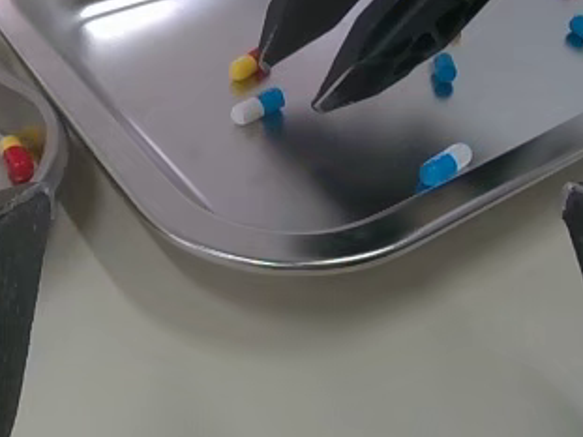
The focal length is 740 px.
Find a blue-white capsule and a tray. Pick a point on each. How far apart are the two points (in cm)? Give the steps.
Blue-white capsule: at (267, 104), depth ≈ 24.8 cm
Tray: at (128, 23), depth ≈ 30.2 cm
Offset in the image plane ≈ 6.6 cm
Depth offset = 30.2 − 24.8 = 5.4 cm
Straight-line distance = √(offset in the image plane² + depth offset²) = √(6.6² + 5.4²) = 8.5 cm
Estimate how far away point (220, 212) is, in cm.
20.9
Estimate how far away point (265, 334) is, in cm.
17.2
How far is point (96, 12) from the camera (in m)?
0.31
